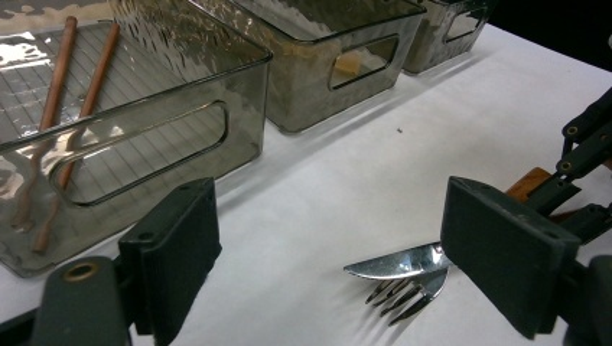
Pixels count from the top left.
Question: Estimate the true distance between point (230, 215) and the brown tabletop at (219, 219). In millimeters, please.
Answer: No brown tabletop in view, so I can't say.

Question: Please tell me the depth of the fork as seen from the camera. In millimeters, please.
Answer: 172 mm.

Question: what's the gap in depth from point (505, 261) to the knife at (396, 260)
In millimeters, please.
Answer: 101 mm.

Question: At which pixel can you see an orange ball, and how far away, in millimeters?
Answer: No orange ball in view, so I can't say.

